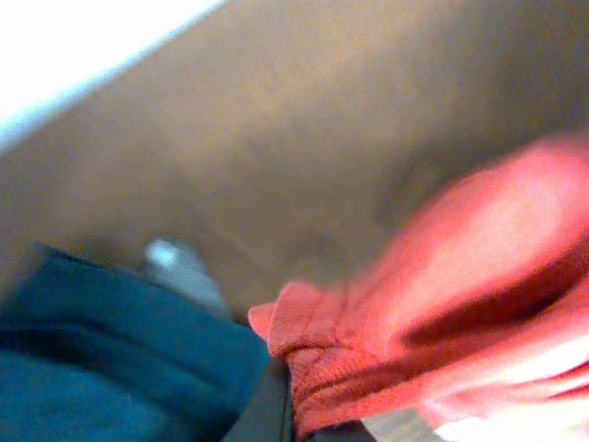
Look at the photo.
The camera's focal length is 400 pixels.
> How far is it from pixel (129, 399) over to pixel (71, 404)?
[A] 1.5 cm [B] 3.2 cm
[B] 3.2 cm
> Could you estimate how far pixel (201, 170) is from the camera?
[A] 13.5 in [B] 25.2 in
[A] 13.5 in
